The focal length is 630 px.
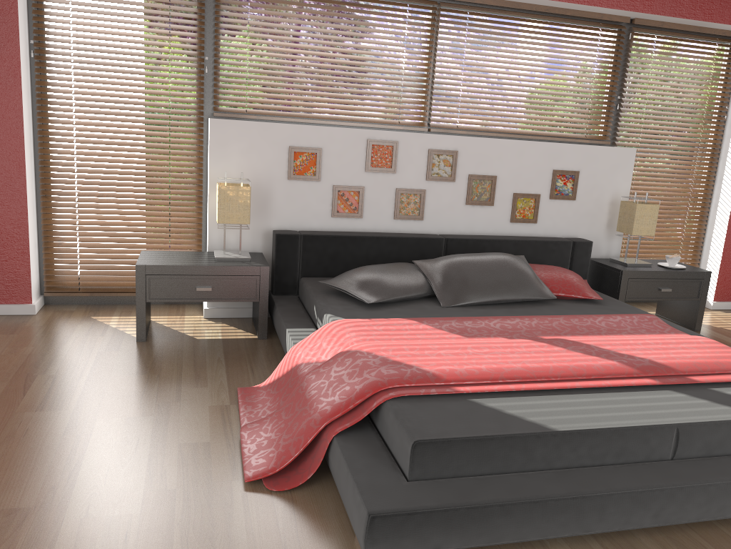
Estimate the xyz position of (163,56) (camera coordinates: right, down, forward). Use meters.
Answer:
(-1.21, -1.30, 3.78)

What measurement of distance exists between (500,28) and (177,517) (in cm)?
366

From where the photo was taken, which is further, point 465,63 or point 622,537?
point 465,63

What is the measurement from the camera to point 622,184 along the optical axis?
446 centimetres

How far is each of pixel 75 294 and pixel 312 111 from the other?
188cm

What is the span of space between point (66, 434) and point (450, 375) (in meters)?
1.45

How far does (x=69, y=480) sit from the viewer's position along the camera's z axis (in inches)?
81.8

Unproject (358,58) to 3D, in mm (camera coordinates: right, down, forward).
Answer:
(-48, -1383, 4068)

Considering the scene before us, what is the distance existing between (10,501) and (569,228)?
3684 millimetres

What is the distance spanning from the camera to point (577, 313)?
340 cm

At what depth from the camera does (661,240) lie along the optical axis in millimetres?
4966

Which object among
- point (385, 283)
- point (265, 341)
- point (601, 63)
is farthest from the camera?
point (601, 63)

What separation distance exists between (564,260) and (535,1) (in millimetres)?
1727

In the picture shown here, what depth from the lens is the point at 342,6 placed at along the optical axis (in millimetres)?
4039

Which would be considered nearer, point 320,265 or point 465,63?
point 320,265

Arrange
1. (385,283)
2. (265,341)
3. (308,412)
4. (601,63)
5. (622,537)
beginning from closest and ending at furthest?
(622,537) < (308,412) < (385,283) < (265,341) < (601,63)

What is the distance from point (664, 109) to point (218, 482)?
13.9ft

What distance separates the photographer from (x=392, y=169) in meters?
4.00

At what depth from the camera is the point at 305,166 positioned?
387 cm

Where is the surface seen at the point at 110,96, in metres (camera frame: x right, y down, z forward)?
(-1.51, -1.06, 3.75)

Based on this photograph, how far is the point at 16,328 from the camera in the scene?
3.49 meters

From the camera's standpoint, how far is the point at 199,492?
2.05 meters

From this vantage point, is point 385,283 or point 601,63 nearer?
point 385,283
